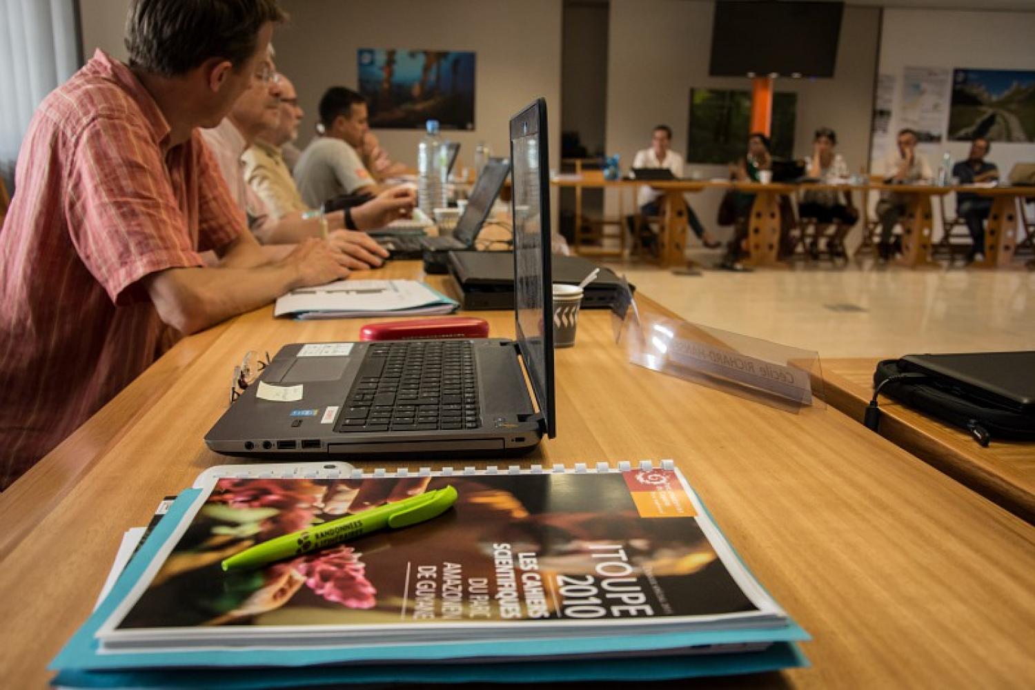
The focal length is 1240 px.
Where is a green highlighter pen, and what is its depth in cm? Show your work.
Position in the image: (347, 528)
Endpoints: (223, 566), (455, 495)
Size in the image = √((455 - 223)² + (566 - 495)²) = 243 px
Actual size ≈ 12.7 cm
Distance from the camera = focal length × actual size / size in the image = 1240 × 12.7 / 243 = 64.8 cm
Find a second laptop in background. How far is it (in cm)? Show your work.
Position in the image: (465, 221)
Endpoints: (397, 259), (509, 171)
Size in the image = √((509 - 397)² + (259 - 171)²) = 142 px
Actual size ≈ 20.3 cm
Distance from the camera = focal length × actual size / size in the image = 1240 × 20.3 / 142 = 177.3 cm
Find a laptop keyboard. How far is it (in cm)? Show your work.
Position in the image: (413, 389)
Endpoints: (345, 403), (475, 377)
Size in the image = √((475 - 345)² + (403 - 377)²) = 133 px
Actual size ≈ 9.3 cm
Distance from the camera = focal length × actual size / size in the image = 1240 × 9.3 / 133 = 86.7 cm
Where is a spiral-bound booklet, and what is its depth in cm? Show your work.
Position in the image: (444, 566)
Endpoints: (139, 582), (734, 555)
Size in the image = √((734 - 139)² + (582 - 555)²) = 596 px
Actual size ≈ 29.8 cm
Distance from the camera = focal length × actual size / size in the image = 1240 × 29.8 / 596 = 62.0 cm
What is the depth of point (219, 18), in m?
1.252
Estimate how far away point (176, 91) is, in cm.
129.1
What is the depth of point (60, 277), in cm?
122.8
